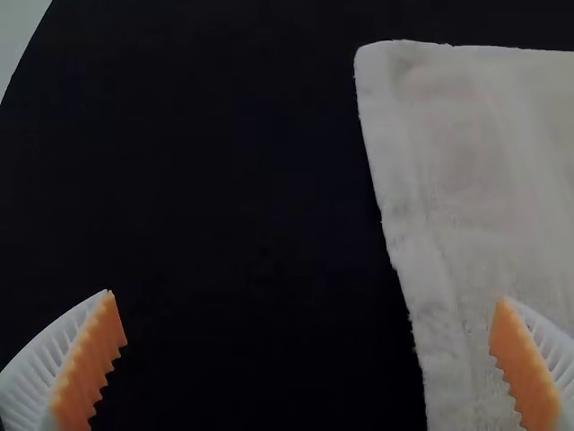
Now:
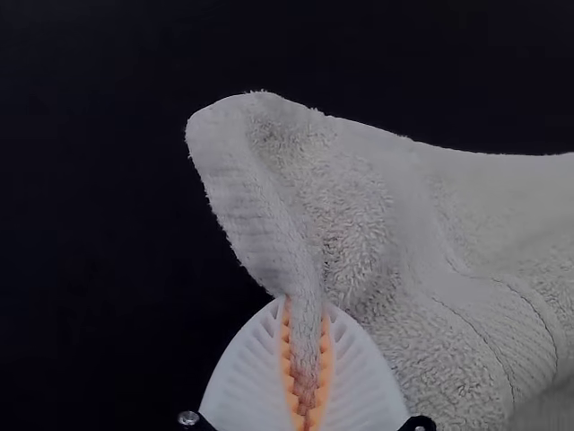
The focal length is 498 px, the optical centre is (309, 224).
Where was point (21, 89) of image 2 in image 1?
[226, 36]
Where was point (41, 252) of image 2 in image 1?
[260, 226]
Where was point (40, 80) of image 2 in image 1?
[252, 31]
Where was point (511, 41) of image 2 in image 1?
out of view
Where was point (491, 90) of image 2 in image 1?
out of view
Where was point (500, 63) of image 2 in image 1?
out of view
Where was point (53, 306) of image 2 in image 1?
[271, 291]
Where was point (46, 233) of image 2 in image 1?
[267, 204]
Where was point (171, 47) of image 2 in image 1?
[407, 24]
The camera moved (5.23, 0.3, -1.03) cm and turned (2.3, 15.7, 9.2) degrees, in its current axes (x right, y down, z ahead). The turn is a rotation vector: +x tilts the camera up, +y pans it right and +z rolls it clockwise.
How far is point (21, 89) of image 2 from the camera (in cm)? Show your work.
Same point in image 1: (226, 36)
Lens distortion: too large to triangulate
Estimated depth ≈ 25.9 cm
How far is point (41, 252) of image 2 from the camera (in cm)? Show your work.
Same point in image 1: (260, 226)
Lens distortion: too large to triangulate
Estimated depth ≈ 20.0 cm
